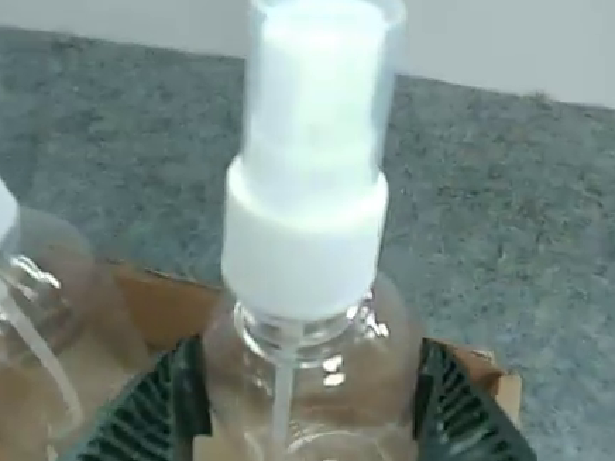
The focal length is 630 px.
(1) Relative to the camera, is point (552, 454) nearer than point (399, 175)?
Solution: yes
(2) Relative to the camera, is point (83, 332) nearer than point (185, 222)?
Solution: yes
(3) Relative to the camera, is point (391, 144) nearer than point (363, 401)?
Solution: no
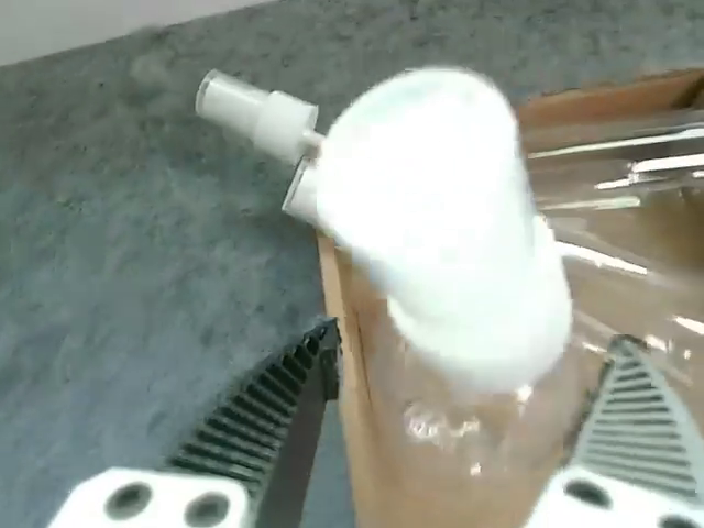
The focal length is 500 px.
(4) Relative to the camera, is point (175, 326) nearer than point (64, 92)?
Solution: yes
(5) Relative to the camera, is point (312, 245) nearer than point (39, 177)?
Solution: yes
